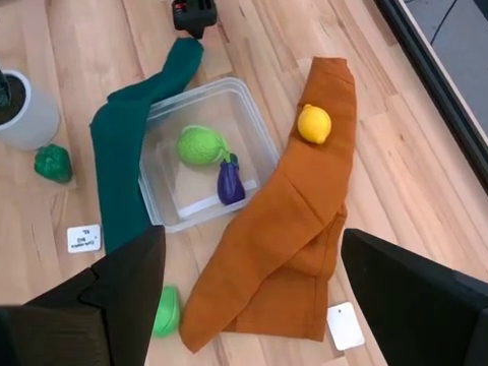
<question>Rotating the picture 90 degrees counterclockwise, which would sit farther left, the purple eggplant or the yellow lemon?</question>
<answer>the yellow lemon</answer>
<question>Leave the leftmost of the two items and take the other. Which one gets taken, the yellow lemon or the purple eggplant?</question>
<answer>the yellow lemon</answer>
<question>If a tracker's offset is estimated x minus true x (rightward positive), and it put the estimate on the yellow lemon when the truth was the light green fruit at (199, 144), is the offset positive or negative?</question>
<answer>positive</answer>
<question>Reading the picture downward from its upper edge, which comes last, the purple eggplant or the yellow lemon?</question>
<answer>the purple eggplant</answer>
